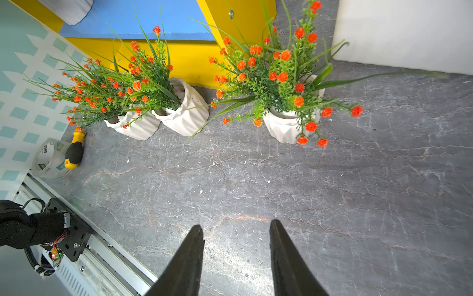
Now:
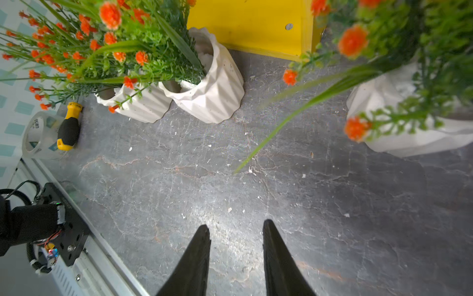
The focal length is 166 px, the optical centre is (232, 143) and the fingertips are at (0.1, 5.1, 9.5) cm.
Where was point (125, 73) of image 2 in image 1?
[132, 106]
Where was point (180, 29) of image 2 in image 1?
[164, 83]
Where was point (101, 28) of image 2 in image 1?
[124, 85]
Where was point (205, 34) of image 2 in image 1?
[180, 81]
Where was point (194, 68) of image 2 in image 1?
[173, 101]
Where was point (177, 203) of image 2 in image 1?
[165, 194]
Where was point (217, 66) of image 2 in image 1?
[187, 99]
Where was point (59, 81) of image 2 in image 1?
[89, 113]
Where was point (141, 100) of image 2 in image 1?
[138, 123]
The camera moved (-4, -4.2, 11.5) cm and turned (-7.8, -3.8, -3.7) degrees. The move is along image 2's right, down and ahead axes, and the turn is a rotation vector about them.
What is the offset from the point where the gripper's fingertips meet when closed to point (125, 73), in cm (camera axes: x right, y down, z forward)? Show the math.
Match in image 1: (132, 106)
Lens distortion: small
With the camera's turn undone = (132, 106) rotated by (7.8, 3.8, 3.7) degrees = (146, 77)
Disparity in x = 146 - 125 = 21 px
Pixels from centre = 146 - 232 = -86 px
Depth = (focal length * move right - pixels from centre * move ahead) / disparity = (166 * (-4) - (-86) * 11.5) / 21 = (-664 - (-989)) / 21 = 325 / 21 = 15.5 cm
Right of the camera ≈ -10.1 cm
Down from the camera ≈ -6.1 cm
Offset = (right, down, depth) - fingertips = (-10.1, -6.1, 15.5) - (0.1, 5.1, 9.5) = (-10.2, -11.2, 6.0) cm
Between the fingers? no
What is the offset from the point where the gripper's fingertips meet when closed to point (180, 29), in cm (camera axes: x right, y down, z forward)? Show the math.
Match in image 1: (164, 83)
Lens distortion: small
With the camera's turn undone = (164, 83) rotated by (7.8, 3.8, 3.7) degrees = (178, 54)
Disparity in y = 54 - 29 = 25 px
Pixels from centre = 54 - 143 = -89 px
Depth = (focal length * move down - pixels from centre * move ahead) / disparity = (166 * (-4.2) - (-89) * 11.5) / 25 = (-697.2 - (-1023.5)) / 25 = 326.3 / 25 = 13.1 cm
Right of the camera ≈ -4.2 cm
Down from the camera ≈ -8.4 cm
Offset = (right, down, depth) - fingertips = (-4.2, -8.4, 13.1) - (0.1, 5.1, 9.5) = (-4.3, -13.5, 3.6) cm
Between the fingers? no
